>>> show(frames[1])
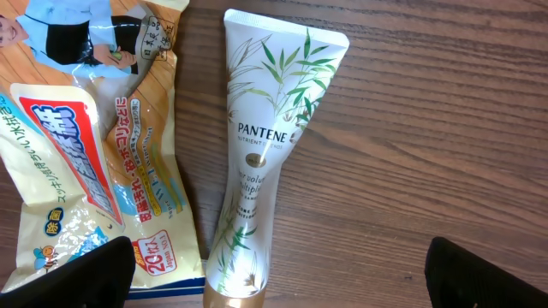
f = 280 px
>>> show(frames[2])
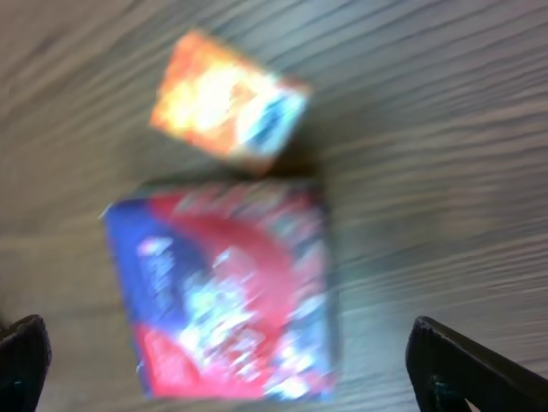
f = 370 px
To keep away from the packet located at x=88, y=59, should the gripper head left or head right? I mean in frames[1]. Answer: Right.
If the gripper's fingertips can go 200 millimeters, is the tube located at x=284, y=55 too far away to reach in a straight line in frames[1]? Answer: No.
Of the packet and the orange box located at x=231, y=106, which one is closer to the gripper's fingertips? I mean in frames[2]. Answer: The packet.
